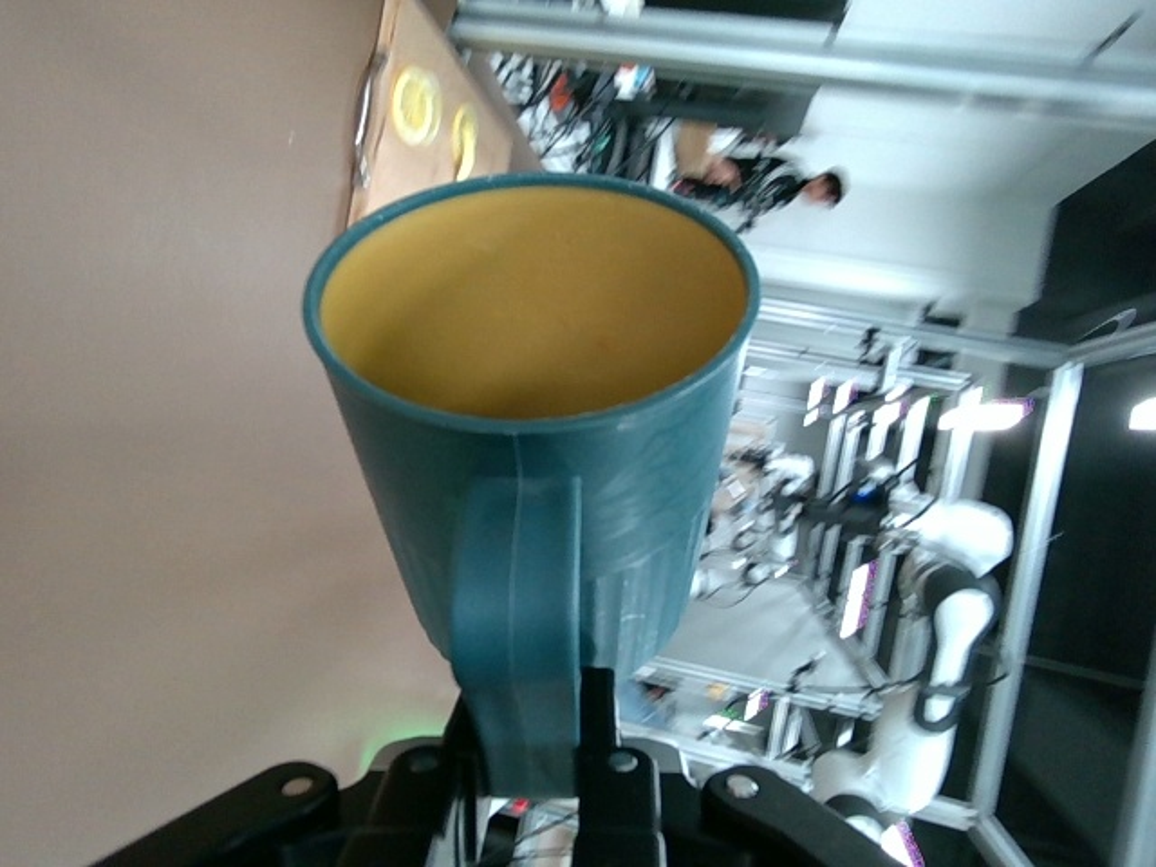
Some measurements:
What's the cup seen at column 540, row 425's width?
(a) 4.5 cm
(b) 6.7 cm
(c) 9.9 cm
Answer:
b
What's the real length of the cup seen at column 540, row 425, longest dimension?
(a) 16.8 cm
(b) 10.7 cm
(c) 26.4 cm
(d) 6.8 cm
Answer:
b
